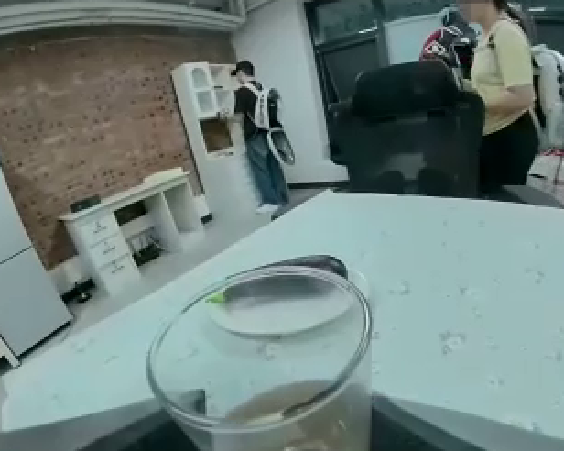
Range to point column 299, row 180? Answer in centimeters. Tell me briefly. The distance between the lens and point column 299, row 180 is 409.2 cm.
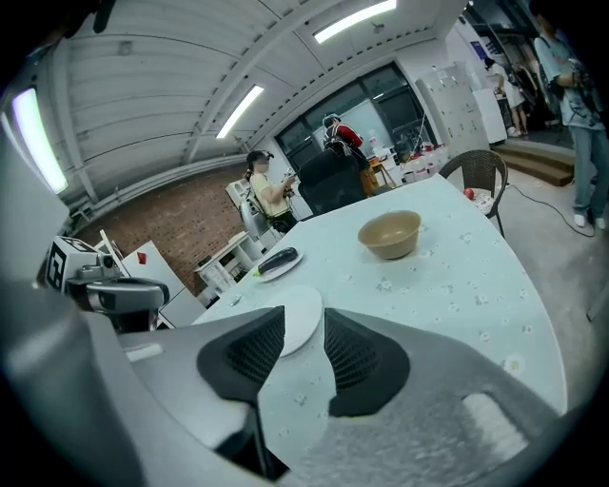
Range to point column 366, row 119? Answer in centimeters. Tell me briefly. The distance between the lens and point column 366, row 119 is 254.1 cm.
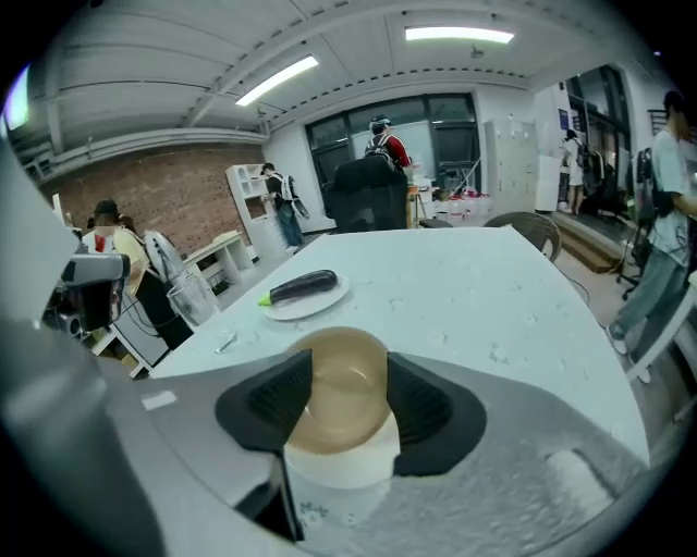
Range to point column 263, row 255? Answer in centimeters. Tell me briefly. The distance between the lens and point column 263, row 255 is 314.2 cm.
